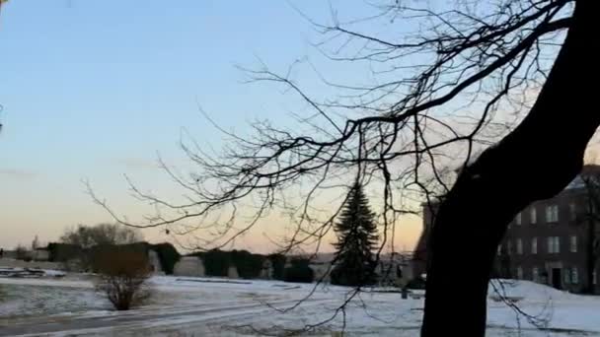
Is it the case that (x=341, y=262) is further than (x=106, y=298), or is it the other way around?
(x=106, y=298)

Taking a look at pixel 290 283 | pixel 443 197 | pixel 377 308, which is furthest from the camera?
pixel 290 283

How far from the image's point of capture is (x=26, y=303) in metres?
40.3

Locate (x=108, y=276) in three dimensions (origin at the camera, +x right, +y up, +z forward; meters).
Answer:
(-9.33, -5.25, 39.22)

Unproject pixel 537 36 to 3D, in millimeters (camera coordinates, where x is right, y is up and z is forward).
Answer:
(1617, 897, 5496)

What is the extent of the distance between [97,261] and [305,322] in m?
22.2

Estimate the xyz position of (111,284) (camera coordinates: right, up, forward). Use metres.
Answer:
(-9.08, -5.57, 38.78)

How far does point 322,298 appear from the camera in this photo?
3888cm

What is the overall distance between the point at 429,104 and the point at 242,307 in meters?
34.5

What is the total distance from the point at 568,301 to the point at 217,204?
46.9 m

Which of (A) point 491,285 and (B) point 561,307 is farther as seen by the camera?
(B) point 561,307

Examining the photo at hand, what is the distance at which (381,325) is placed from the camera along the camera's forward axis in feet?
89.0

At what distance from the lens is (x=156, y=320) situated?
30156 mm

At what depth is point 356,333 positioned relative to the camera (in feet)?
79.3

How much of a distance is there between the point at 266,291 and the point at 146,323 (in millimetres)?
31741

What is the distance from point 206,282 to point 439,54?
74.1 metres

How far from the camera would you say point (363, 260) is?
648 centimetres

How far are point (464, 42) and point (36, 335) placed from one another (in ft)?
67.1

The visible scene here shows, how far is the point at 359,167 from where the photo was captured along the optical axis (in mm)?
6105

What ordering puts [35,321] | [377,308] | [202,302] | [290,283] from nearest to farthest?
[35,321]
[377,308]
[202,302]
[290,283]

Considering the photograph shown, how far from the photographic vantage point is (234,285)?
72.8m

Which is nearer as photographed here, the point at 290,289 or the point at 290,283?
the point at 290,289

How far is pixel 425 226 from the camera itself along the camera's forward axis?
6770 millimetres
